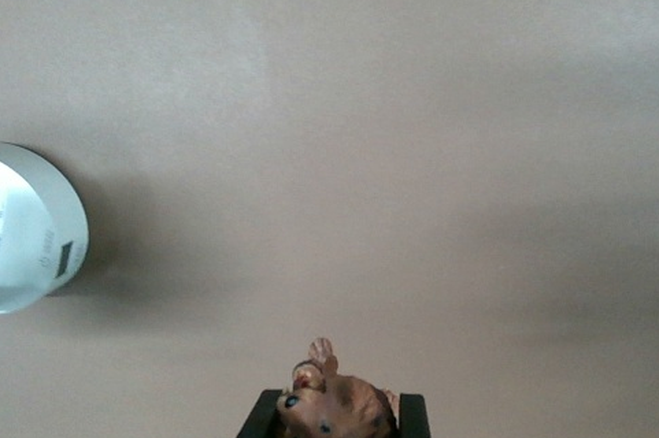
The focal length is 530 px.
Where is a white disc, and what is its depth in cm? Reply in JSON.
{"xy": [14, 230], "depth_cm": 35.5}
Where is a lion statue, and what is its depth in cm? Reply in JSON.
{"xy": [336, 435], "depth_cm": 13.5}
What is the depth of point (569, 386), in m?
0.405
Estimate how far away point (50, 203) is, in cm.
35.2
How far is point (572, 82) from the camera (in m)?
0.341
